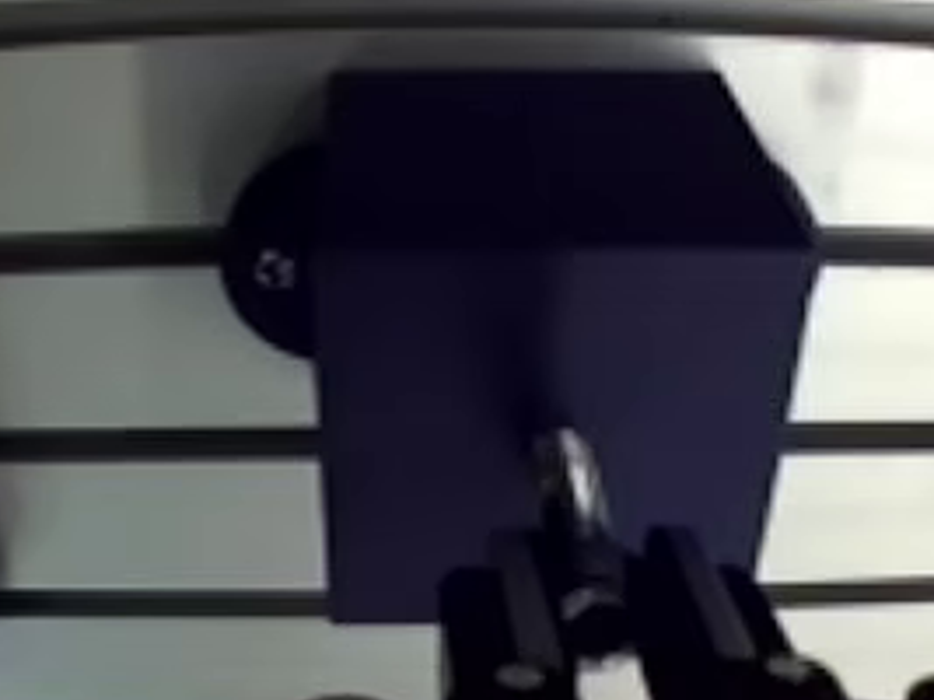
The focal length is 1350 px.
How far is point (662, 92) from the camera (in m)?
0.233
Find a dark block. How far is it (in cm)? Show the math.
Position in the image: (564, 225)
Opposite edges: (319, 348), (795, 343)
Size in the image = sqrt((795 - 319)^2 + (348 - 343)^2) = 476 px
Physical size: about 7.2 cm
Distance from the camera = focal length * physical size / size in the image = 1350 * 7.2 / 476 = 20.4 cm
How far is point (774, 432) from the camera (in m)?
0.206
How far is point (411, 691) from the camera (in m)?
0.348
